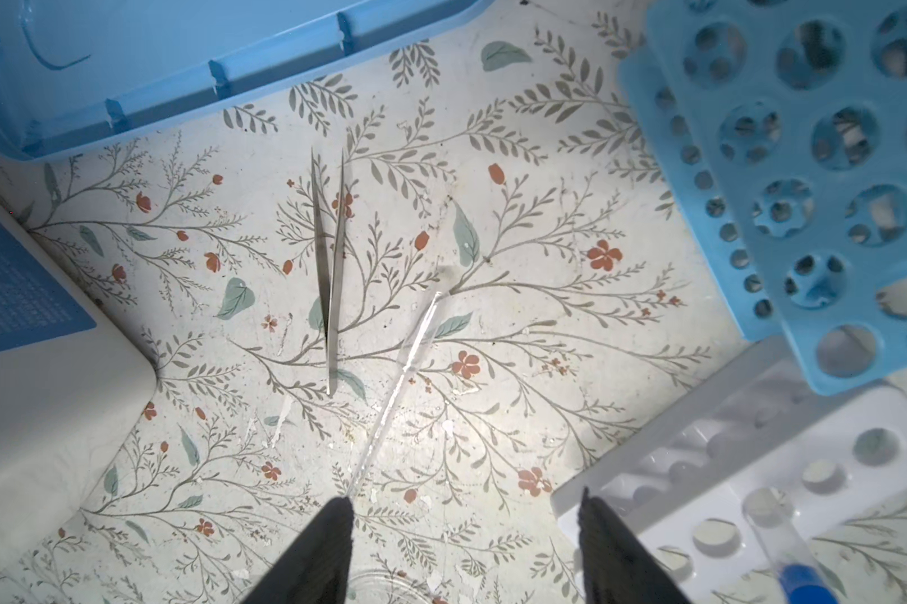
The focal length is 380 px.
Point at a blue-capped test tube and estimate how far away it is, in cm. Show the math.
Pixel: (812, 603)
Endpoints: (778, 580), (815, 561)
Apparent size = √((815 − 778)² + (580 − 561)²) = 42 px
Actual size ≈ 1.2 cm
Distance from the camera = focal length × actual size ÷ apparent size = 380 × 1.2 ÷ 42 = 10.9 cm
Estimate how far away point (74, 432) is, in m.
0.21
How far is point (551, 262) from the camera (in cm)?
18.8
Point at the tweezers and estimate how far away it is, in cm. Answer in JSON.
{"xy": [330, 284], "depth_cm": 21.6}
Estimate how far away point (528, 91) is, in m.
0.17
